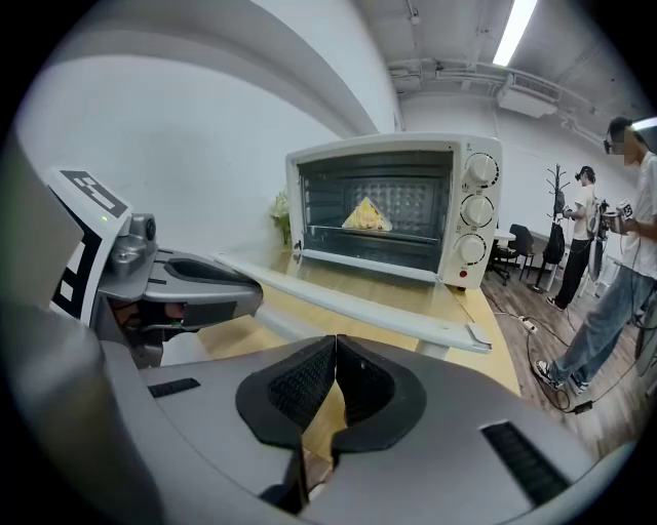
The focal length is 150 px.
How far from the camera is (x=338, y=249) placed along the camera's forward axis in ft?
1.217

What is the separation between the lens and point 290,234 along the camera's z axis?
0.574 meters

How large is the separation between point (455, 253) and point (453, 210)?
0.230 feet

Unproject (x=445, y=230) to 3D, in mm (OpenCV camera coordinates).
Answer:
(194, -54, 234)

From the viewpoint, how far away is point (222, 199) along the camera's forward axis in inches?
13.93

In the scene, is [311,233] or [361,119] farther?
[361,119]

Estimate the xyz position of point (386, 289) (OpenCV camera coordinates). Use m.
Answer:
(0.096, 0.052, 0.271)

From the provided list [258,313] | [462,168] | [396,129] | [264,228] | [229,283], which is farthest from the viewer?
[396,129]

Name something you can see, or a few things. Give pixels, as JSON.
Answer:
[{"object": "handle", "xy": [369, 308]}]

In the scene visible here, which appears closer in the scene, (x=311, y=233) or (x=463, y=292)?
(x=463, y=292)

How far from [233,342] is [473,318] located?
35.6cm

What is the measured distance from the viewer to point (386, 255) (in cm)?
31.4

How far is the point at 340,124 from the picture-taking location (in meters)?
0.775

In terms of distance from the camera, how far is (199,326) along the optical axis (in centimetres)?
8.7

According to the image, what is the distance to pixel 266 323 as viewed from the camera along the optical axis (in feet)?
0.449

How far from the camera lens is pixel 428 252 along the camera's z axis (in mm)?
266

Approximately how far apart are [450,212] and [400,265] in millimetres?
132

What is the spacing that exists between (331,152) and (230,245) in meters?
0.365
